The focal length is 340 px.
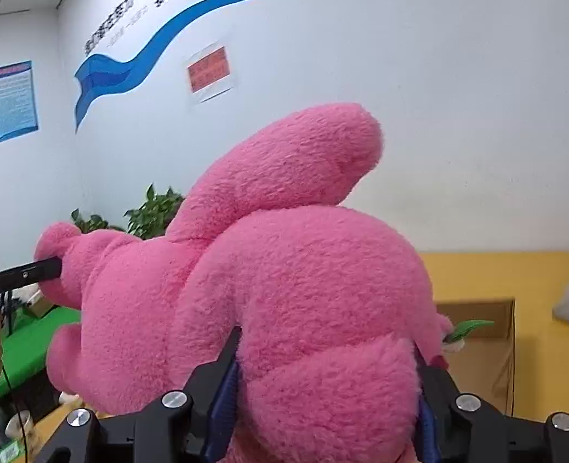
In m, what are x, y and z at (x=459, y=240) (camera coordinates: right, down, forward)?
(0.515, 0.023, 0.914)

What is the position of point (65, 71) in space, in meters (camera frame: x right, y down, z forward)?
(-1.817, -1.299, 2.123)

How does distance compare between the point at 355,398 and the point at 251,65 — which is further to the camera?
the point at 251,65

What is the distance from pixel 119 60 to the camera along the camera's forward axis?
5.258 ft

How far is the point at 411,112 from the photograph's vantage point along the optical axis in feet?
2.885

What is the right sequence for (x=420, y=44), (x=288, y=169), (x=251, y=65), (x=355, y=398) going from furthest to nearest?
(x=251, y=65), (x=420, y=44), (x=288, y=169), (x=355, y=398)

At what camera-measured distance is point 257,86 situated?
44.38 inches

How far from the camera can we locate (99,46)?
67.42 inches

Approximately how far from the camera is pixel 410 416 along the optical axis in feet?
0.231

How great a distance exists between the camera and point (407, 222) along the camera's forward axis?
3.269 feet

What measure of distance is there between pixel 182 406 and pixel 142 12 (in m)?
1.912

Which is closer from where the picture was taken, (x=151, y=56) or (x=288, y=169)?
(x=288, y=169)

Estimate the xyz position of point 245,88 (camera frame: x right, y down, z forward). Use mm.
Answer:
(-150, -517, 1159)

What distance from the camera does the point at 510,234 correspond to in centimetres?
80.5

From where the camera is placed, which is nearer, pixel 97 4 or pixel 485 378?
pixel 485 378

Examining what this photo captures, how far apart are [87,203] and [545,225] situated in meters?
2.820

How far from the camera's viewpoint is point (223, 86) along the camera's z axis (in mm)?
1214

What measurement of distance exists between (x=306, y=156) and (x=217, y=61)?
4.129 ft

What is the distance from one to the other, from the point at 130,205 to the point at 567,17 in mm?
2202

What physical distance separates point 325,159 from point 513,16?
0.927 meters

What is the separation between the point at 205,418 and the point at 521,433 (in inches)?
2.90

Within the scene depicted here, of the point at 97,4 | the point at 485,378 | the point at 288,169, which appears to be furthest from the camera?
the point at 97,4

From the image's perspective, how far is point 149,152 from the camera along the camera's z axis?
1635 mm
